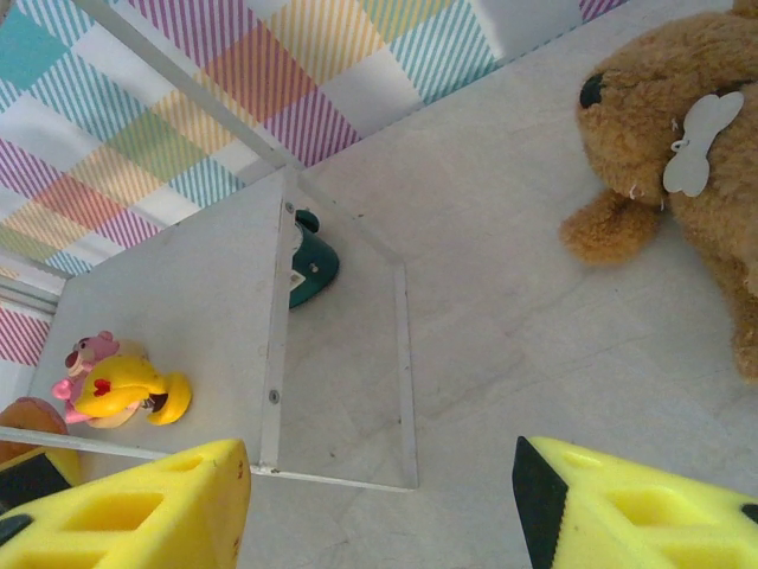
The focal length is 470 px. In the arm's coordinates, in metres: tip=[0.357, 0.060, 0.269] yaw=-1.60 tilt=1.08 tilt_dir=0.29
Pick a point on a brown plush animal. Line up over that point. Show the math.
Brown plush animal: at (635, 101)
Going straight down, the gripper lands at: (595, 524)
Gap right in the image ≈ 0.088 m
Gap up in the image ≈ 0.208 m
Image right, in the arm's axes = (cos(yaw), sin(yaw)) = (cos(-1.60), sin(-1.60)) = (-0.029, -1.000)
Image up, in the arm's axes = (-sin(yaw), cos(yaw)) = (1.000, -0.029)
Move = gap right * image right + gap up * image up = 0.088 * (-0.029, -1.000) + 0.208 * (1.000, -0.029) = (0.205, -0.094) m
Goal = tip + move = (0.357, 0.060) + (0.205, -0.094) = (0.562, -0.034) m
Distance to move = sqrt(0.205^2 + (-0.094)^2) = 0.226 m
Lined up to begin with (within 0.02 m)? 0.226 >= 0.02, so no
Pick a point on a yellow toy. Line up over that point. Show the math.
Yellow toy: at (122, 382)
Going straight down, the gripper lands at: (595, 524)
Gap right in the image ≈ -0.187 m
Gap up in the image ≈ 0.065 m
Image right, in the arm's axes = (cos(yaw), sin(yaw)) = (cos(-1.60), sin(-1.60)) = (-0.029, -1.000)
Image up, in the arm's axes = (-sin(yaw), cos(yaw)) = (1.000, -0.029)
Move = gap right * image right + gap up * image up = -0.187 * (-0.029, -1.000) + 0.065 * (1.000, -0.029) = (0.070, 0.185) m
Goal = tip + move = (0.357, 0.060) + (0.070, 0.185) = (0.427, 0.245) m
Distance to move = sqrt(0.070^2 + 0.185^2) = 0.198 m
Lined up to begin with (within 0.02 m)? 0.198 >= 0.02, so no
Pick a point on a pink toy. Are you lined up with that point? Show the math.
Pink toy: at (90, 350)
Going straight down, the gripper lands at: (595, 524)
Gap right in the image ≈ -0.256 m
Gap up in the image ≈ 0.102 m
Image right, in the arm's axes = (cos(yaw), sin(yaw)) = (cos(-1.60), sin(-1.60)) = (-0.029, -1.000)
Image up, in the arm's axes = (-sin(yaw), cos(yaw)) = (1.000, -0.029)
Move = gap right * image right + gap up * image up = -0.256 * (-0.029, -1.000) + 0.102 * (1.000, -0.029) = (0.109, 0.253) m
Goal = tip + move = (0.357, 0.060) + (0.109, 0.253) = (0.466, 0.313) m
Distance to move = sqrt(0.109^2 + 0.253^2) = 0.275 m
Lined up (within 0.02 m)? 0.275 >= 0.02, so no
